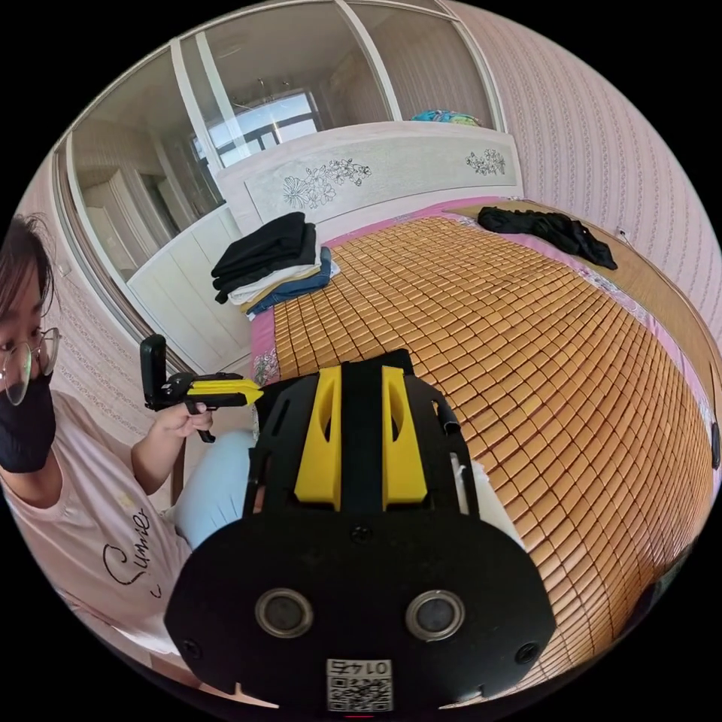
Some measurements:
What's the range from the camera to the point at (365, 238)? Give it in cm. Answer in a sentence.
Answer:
The point at (365, 238) has a depth from the camera of 79.6 centimeters.
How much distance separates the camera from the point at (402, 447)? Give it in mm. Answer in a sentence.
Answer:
Looking through the camera, the point at (402, 447) is about 72 millimeters away.
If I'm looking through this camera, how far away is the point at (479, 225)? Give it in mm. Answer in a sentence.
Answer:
The range from the camera to the point at (479, 225) is 700 millimeters.
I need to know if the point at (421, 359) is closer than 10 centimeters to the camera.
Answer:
No.
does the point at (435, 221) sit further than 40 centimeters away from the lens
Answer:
Yes.
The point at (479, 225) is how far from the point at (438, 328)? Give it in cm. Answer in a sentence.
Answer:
Between the point at (438, 328) and the point at (479, 225), the distance is 72.1 centimeters.
